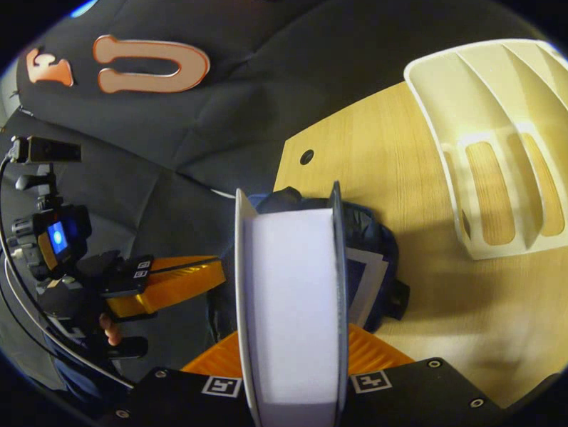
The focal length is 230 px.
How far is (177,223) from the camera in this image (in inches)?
34.02

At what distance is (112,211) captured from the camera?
70.1 cm

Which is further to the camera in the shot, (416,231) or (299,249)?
(416,231)

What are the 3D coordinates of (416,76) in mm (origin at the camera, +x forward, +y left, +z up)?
(198, -163, 196)

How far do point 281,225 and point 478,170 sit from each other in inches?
14.12

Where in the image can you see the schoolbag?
[378,235]

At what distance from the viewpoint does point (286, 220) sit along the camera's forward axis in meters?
0.10

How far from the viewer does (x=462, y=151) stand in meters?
0.28

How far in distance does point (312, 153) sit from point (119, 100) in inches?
25.54

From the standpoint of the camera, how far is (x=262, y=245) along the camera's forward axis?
0.09m

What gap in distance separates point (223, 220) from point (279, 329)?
3.023 ft

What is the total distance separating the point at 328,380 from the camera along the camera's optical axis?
6.6 cm

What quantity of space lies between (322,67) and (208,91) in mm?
309

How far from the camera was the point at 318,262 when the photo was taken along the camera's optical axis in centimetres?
8.7

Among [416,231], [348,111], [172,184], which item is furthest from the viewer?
[172,184]

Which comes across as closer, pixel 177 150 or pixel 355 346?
pixel 355 346

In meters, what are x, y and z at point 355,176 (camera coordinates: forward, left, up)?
(0.484, -0.160, 0.095)

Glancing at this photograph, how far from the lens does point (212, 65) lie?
0.41m

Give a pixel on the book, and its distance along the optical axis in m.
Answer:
(292,300), 0.082 m
